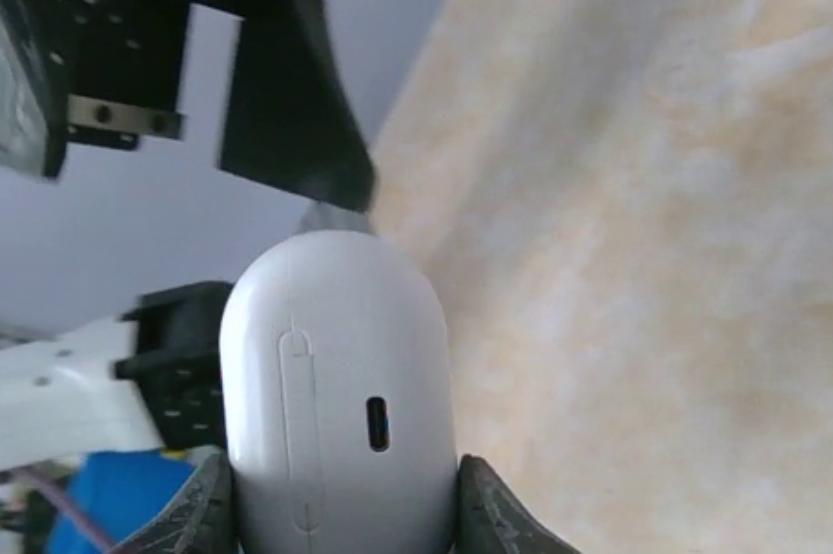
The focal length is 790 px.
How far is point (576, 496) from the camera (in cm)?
31.6
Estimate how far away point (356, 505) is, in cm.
12.8
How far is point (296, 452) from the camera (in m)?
0.127
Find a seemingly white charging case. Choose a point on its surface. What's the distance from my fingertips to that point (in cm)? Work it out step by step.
Where the fingertips would meet: at (358, 473), depth ~ 14.9 cm
Seemingly white charging case: at (332, 339), depth ~ 12.9 cm
Forward = object depth - fingertip depth = 12.9 - 14.9 = -2.0 cm
Right of the fingertips ~ -0.4 cm
Down from the fingertips ~ -2.4 cm
Total distance = sqrt(forward**2 + right**2 + down**2) = sqrt((-2.0)**2 + (-0.4)**2 + (-2.4)**2) = 3.1 cm
